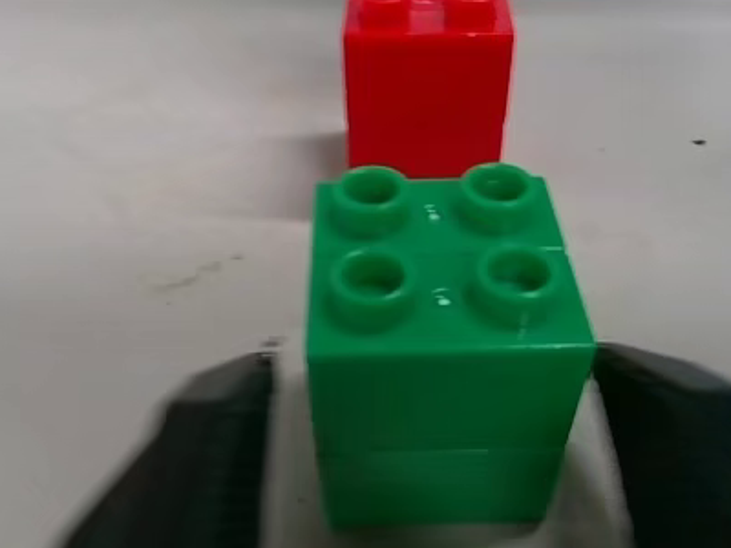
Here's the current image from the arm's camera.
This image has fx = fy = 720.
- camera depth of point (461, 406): 8.6 centimetres
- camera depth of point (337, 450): 9.0 centimetres
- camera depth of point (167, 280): 14.8 centimetres
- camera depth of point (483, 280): 8.5 centimetres
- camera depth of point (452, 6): 14.2 centimetres
